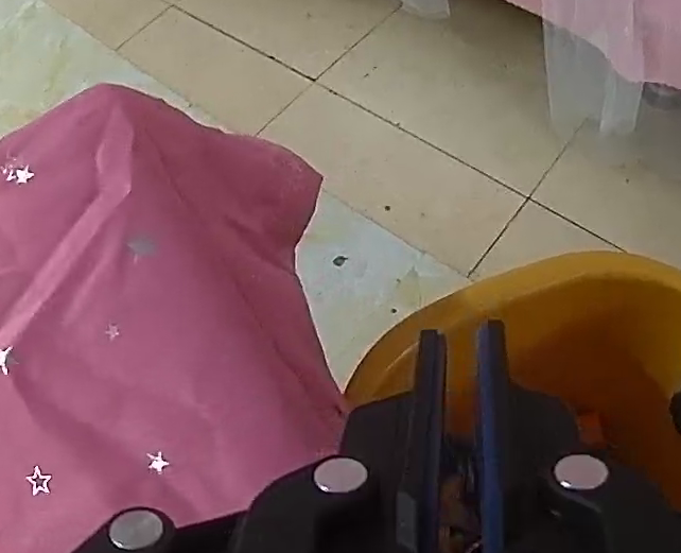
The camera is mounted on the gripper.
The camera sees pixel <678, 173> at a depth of 105.6 cm.
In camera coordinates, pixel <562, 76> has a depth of 101.2 cm.
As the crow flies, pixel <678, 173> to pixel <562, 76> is 28.9 cm.
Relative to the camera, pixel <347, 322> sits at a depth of 103.5 cm.
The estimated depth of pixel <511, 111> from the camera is 117.4 cm.
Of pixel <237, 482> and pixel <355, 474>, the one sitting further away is pixel <237, 482>.
